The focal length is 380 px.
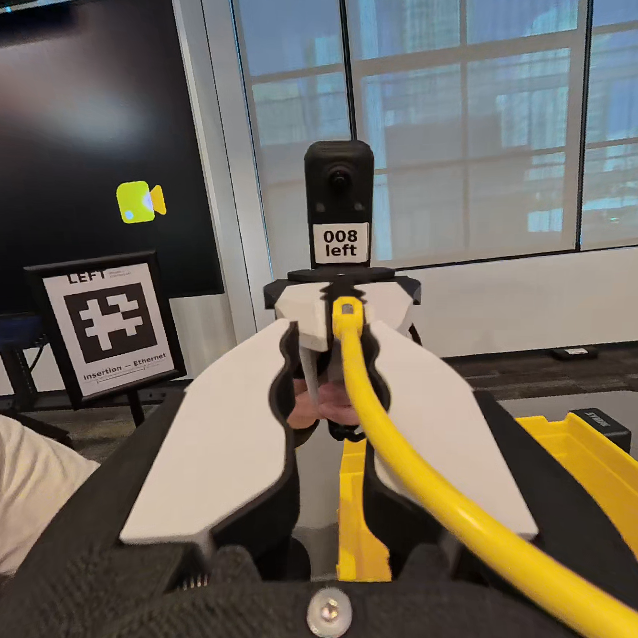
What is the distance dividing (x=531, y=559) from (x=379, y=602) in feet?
0.074

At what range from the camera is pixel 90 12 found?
1326 mm

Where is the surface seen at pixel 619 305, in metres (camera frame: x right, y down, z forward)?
(2.237, -0.082, 2.745)

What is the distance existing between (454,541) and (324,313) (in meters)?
0.107

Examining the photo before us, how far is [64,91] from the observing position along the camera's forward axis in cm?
138.5

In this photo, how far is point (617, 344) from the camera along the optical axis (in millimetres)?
2855

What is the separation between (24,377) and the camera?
1.765 m

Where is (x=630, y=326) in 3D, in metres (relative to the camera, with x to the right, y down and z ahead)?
(2.348, 0.073, 2.764)

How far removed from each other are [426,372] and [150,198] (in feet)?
5.022

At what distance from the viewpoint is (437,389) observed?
0.092 meters

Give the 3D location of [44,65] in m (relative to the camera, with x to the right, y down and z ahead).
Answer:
(-0.888, -0.819, 1.373)

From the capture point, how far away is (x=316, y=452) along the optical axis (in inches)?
24.68

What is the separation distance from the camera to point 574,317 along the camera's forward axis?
2.797m

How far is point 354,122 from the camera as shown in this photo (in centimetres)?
275.8

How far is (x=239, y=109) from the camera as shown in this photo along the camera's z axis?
2756mm
